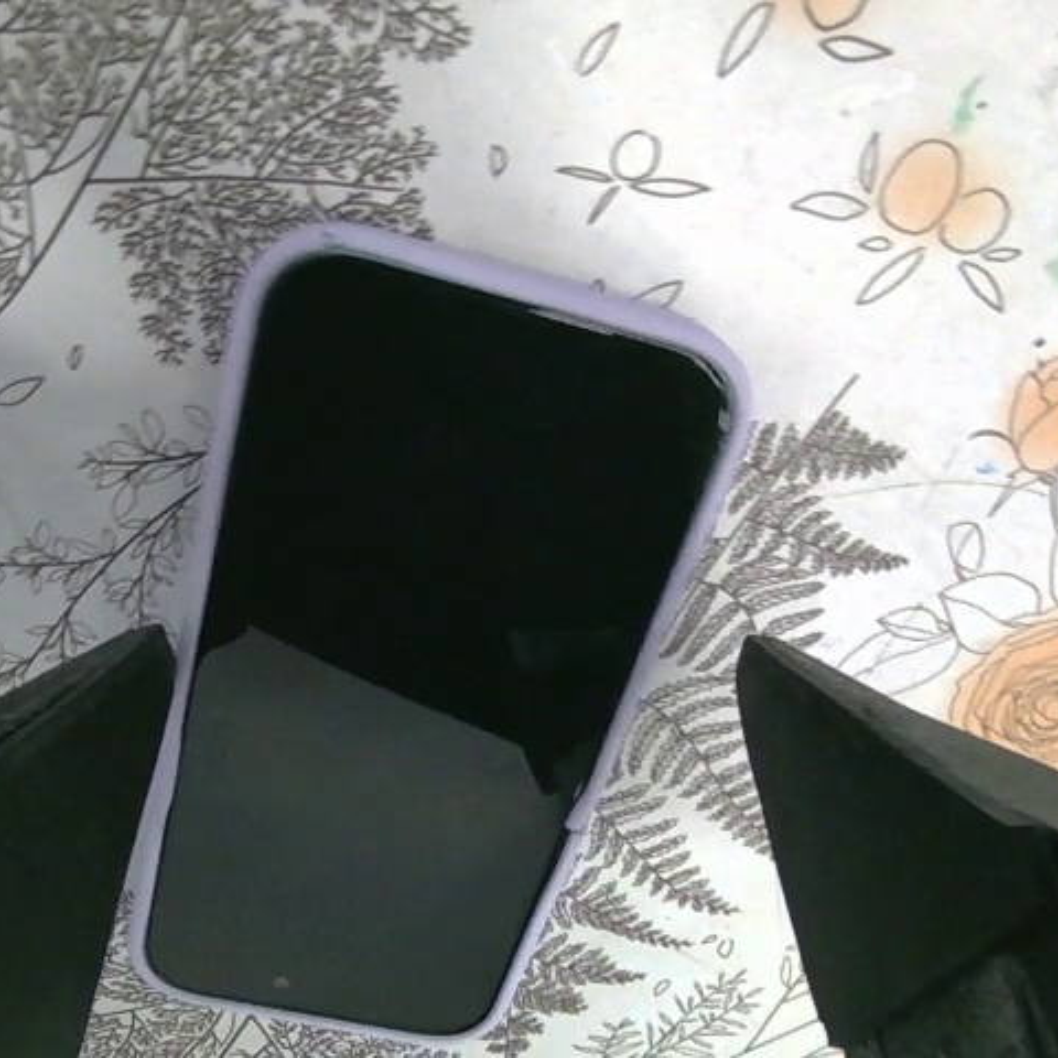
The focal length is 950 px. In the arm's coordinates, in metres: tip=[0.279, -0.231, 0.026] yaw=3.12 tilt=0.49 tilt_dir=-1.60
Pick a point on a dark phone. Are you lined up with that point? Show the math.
Dark phone: at (481, 441)
Where the gripper would land: (456, 638)
Offset right in the picture ≈ 0.004 m
Offset up in the picture ≈ 0.034 m
Picture right, in the arm's axes = (cos(yaw), sin(yaw)) = (cos(3.12), sin(3.12)) = (-1.000, 0.022)
Picture up, in the arm's axes = (-sin(yaw), cos(yaw)) = (-0.022, -1.000)
Move = offset right × picture right + offset up × picture up = 0.004 × (-1.000, 0.022) + 0.034 × (-0.022, -1.000) = (-0.005, -0.034) m
New position = tip + move = (0.279, -0.231) + (-0.005, -0.034) = (0.274, -0.265) m
Length of the move = √((-0.005)² + (-0.034)²) = 0.034 m
Lined up (within 0.02 m)? 0.034 ≥ 0.02, so no
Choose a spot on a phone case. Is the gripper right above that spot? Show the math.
Phone case: at (545, 292)
Where the gripper would land: (456, 638)
Offset right in the picture ≈ 0.013 m
Offset up in the picture ≈ 0.055 m
Picture right, in the arm's axes = (cos(yaw), sin(yaw)) = (cos(3.12), sin(3.12)) = (-1.000, 0.022)
Picture up, in the arm's axes = (-sin(yaw), cos(yaw)) = (-0.022, -1.000)
Move = offset right × picture right + offset up × picture up = 0.013 × (-1.000, 0.022) + 0.055 × (-0.022, -1.000) = (-0.014, -0.055) m
New position = tip + move = (0.279, -0.231) + (-0.014, -0.055) = (0.265, -0.286) m
Length of the move = √((-0.014)² + (-0.055)²) = 0.057 m
Lined up (within 0.02 m)? 0.057 ≥ 0.02, so no
